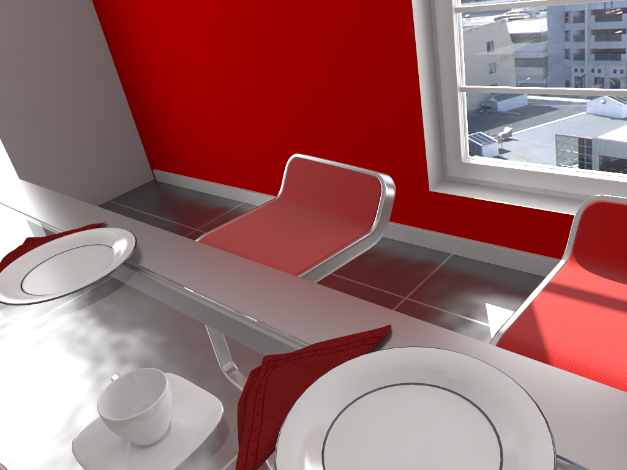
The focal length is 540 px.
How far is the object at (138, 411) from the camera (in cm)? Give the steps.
Edge pixels: (140, 368), (140, 446)
Physical size ≈ 7.1 cm
Size in pixels = 446 − 368 = 78 px
Depth = focal length × physical size / size in pixels = 540 × 7.1 / 78 = 49.2 cm
